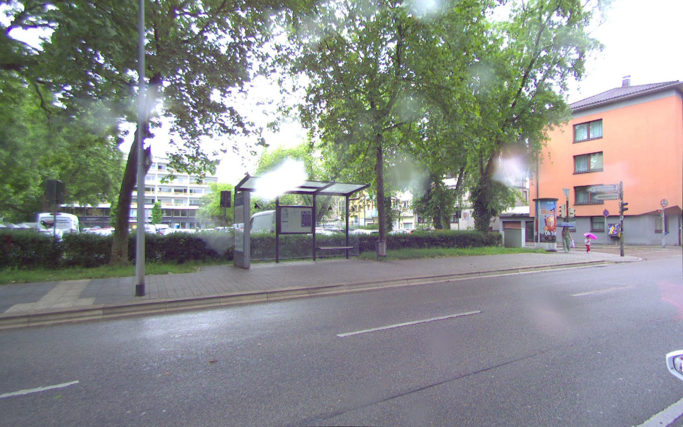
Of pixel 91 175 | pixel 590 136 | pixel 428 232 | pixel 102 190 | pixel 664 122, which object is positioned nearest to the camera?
pixel 428 232

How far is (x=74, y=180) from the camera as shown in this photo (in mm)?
46522

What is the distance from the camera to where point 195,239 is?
1299 cm

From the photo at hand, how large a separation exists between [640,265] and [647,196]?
2010cm

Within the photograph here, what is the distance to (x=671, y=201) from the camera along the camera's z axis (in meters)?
26.8

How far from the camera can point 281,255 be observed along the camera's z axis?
1497 centimetres

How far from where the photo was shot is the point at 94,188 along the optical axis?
2041 inches

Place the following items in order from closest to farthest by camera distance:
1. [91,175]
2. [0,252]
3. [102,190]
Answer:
[0,252] < [91,175] < [102,190]

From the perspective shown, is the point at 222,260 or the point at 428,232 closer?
the point at 222,260

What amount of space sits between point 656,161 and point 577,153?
598cm

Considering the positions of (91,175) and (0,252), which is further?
(91,175)

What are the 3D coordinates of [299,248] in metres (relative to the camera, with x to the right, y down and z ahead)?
(-1.98, 1.40, 15.46)

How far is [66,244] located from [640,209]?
37121 millimetres

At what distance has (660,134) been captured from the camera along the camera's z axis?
27237mm

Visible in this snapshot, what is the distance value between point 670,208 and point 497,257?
936 inches

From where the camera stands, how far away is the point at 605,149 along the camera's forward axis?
30292 millimetres

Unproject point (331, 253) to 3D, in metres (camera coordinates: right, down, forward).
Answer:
(-0.59, 1.68, 16.30)

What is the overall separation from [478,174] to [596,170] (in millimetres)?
17249

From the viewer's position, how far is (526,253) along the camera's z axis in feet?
52.8

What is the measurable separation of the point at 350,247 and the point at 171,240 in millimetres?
7786

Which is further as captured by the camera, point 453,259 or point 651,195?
point 651,195

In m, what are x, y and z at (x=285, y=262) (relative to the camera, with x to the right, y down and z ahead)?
(-2.01, 1.52, 12.07)

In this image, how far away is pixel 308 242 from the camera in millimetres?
15711
